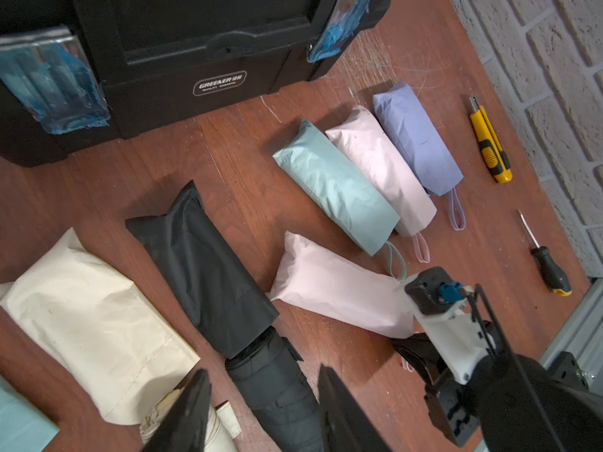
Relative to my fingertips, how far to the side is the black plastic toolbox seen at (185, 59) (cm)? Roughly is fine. 6 to the left
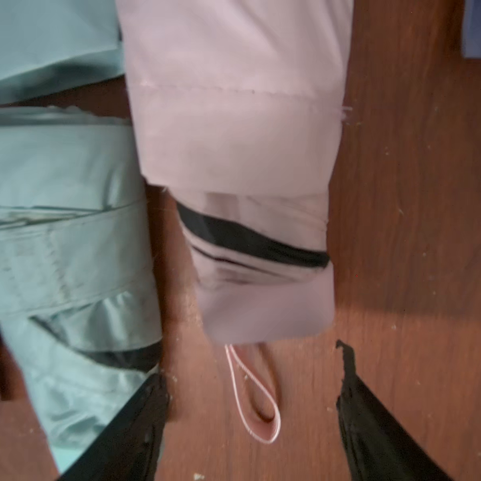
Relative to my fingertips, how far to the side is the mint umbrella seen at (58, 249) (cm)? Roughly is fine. 7 to the left
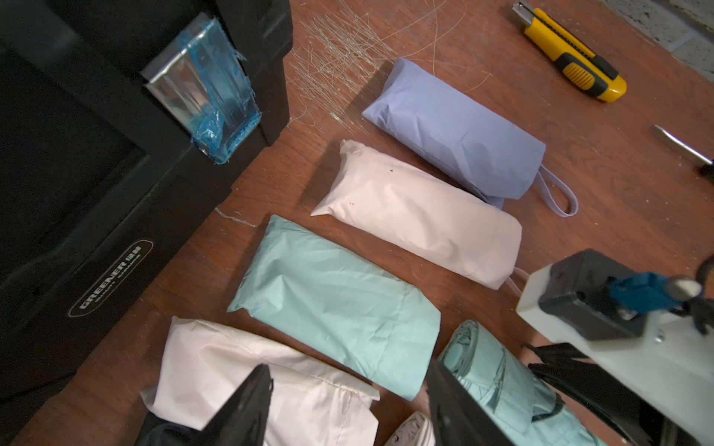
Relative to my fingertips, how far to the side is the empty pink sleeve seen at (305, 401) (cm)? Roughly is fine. 3 to the left
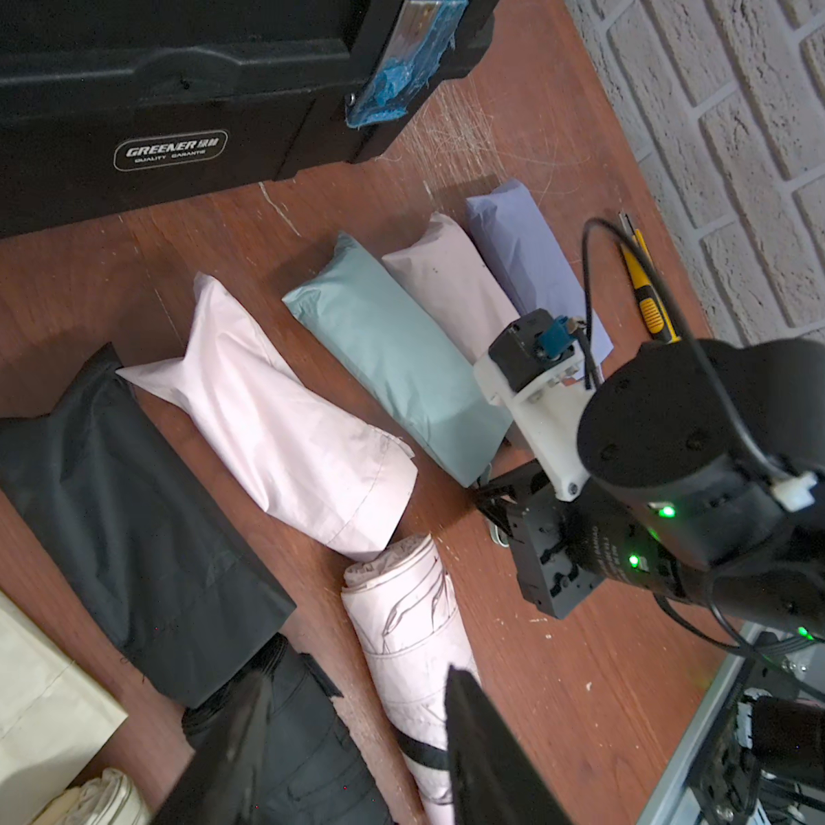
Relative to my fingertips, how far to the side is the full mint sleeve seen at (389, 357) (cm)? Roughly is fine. 2 to the right
